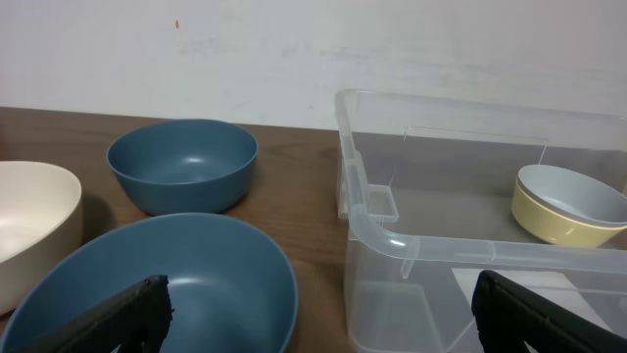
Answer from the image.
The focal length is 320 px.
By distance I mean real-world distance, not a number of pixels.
measured distance the spot at pixel (0,130) to the spot at pixel (257,166):
41.7 centimetres
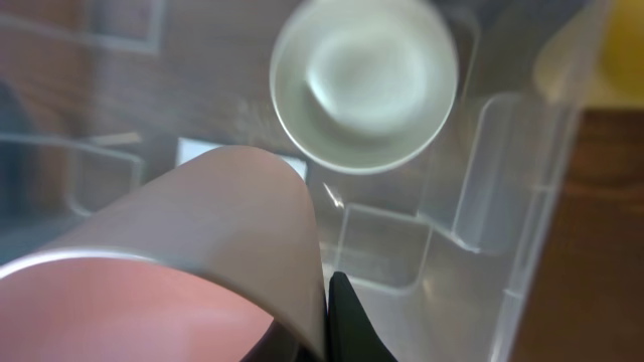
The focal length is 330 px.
measured distance the spot at pixel (626,247) to the spot at pixel (448,301):
14.6 centimetres
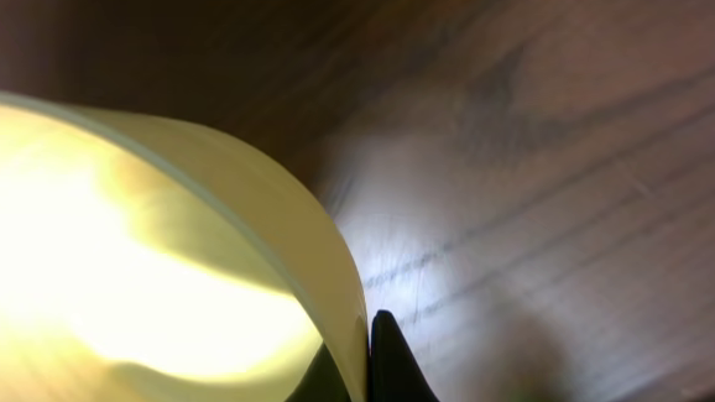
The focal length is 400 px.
measured distance the spot at pixel (475,225) to the spot at pixel (135,74):
14.2 centimetres
